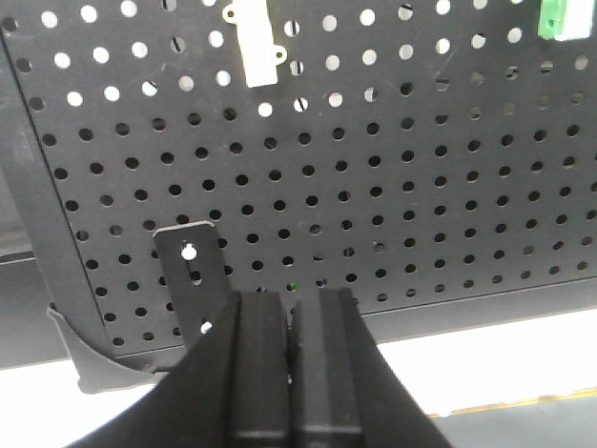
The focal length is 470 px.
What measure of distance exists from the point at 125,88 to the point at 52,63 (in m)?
0.03

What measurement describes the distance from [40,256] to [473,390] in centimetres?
22.6

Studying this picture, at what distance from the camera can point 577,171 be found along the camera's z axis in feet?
0.77

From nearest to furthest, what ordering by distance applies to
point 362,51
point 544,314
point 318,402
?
point 318,402 → point 362,51 → point 544,314

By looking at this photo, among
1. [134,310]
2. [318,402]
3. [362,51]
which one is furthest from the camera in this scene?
[134,310]

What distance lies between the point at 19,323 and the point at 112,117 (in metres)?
0.15

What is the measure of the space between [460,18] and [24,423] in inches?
11.57

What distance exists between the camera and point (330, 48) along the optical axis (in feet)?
0.65

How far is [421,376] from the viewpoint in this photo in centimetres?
25.8

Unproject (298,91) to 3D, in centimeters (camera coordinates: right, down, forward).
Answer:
(0.0, -5.9, 20.4)

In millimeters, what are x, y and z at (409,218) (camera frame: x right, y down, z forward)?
(57, -3, 240)

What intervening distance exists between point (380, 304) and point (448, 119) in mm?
105

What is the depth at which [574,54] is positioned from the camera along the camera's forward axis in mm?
211

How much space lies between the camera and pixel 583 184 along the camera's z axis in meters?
0.24

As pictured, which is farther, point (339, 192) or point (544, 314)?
point (544, 314)

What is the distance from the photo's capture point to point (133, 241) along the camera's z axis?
229 mm

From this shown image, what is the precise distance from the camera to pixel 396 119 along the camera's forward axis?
21.4 centimetres

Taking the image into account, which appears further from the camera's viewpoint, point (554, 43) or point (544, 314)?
point (544, 314)

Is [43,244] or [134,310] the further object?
[134,310]

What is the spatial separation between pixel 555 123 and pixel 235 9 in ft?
0.53

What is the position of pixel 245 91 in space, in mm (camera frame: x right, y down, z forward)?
(-23, -58, 202)

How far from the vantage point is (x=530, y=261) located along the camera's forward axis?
10.15 inches

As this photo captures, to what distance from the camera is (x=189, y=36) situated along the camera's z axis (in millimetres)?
190
